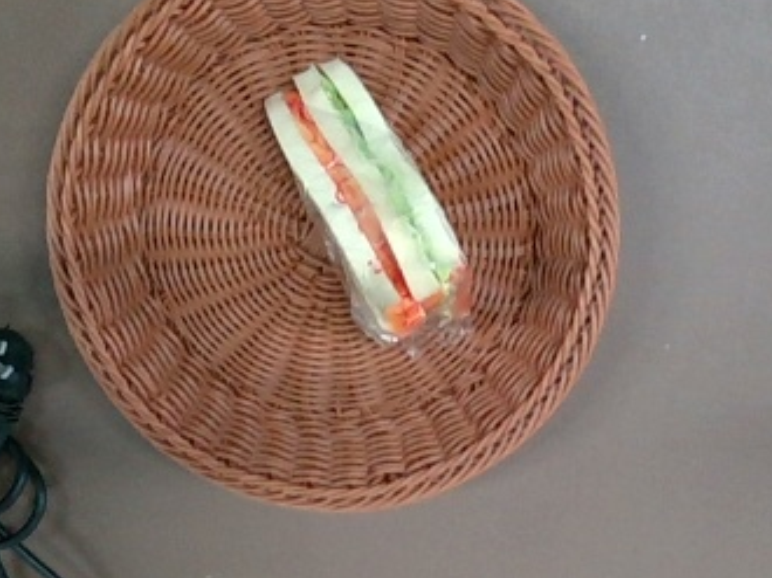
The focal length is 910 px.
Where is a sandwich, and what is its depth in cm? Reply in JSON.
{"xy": [370, 209], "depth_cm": 41.4}
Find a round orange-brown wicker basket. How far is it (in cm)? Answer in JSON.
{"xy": [164, 307], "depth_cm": 52.2}
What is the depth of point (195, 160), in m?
0.494
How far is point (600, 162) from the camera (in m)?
0.440
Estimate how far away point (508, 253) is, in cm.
49.9
